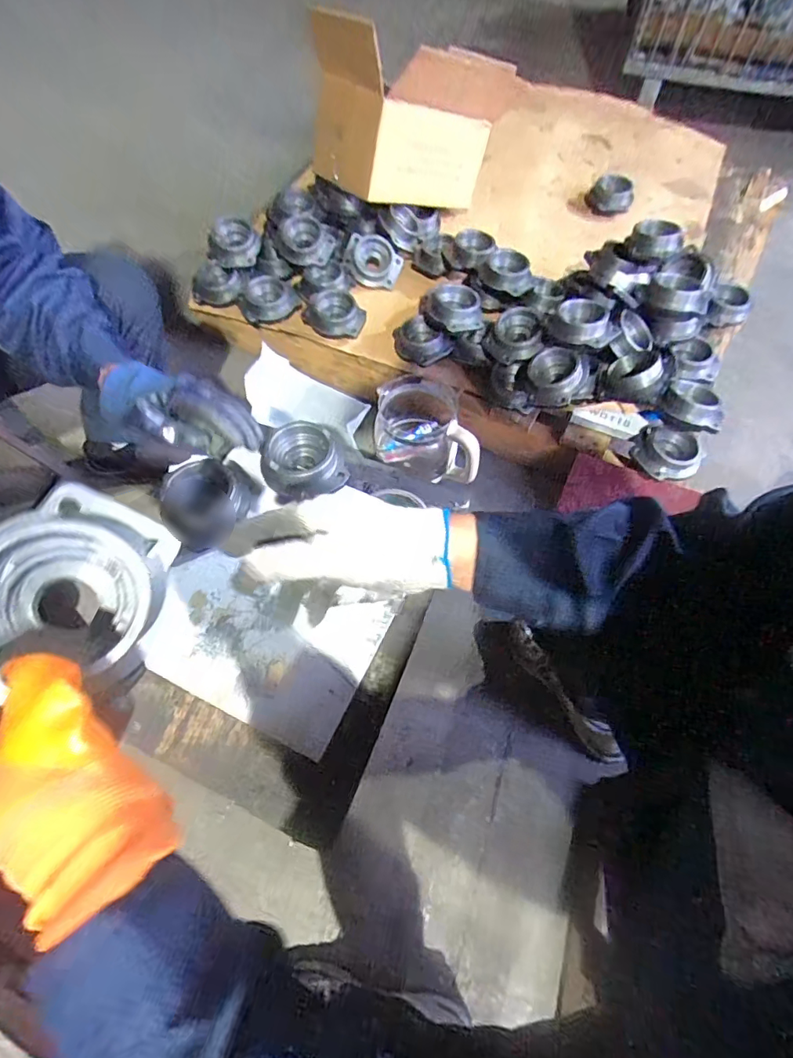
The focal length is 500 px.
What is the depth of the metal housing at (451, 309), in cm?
92.3
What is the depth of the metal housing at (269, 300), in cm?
104.2
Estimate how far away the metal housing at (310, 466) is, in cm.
61.8
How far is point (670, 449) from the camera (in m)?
0.814
